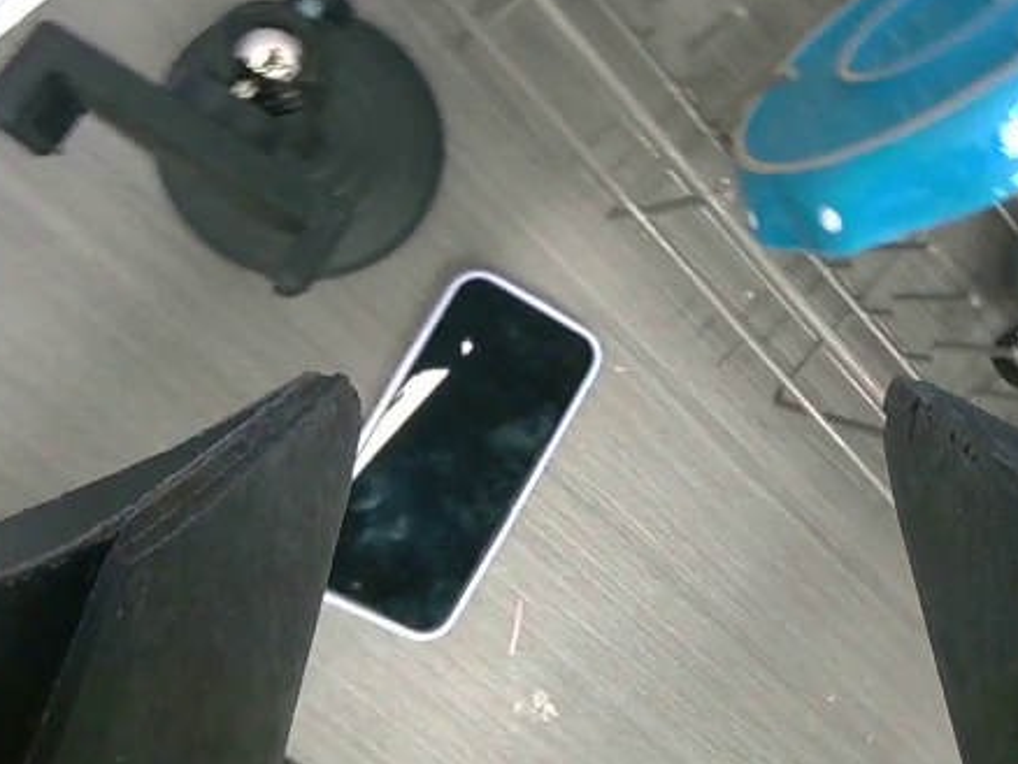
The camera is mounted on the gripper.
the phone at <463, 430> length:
0.151 metres
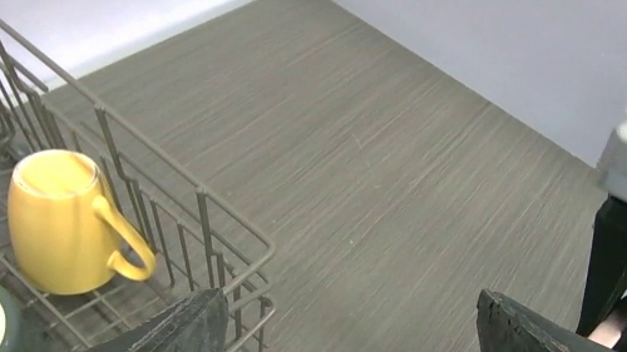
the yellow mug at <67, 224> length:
0.118 metres
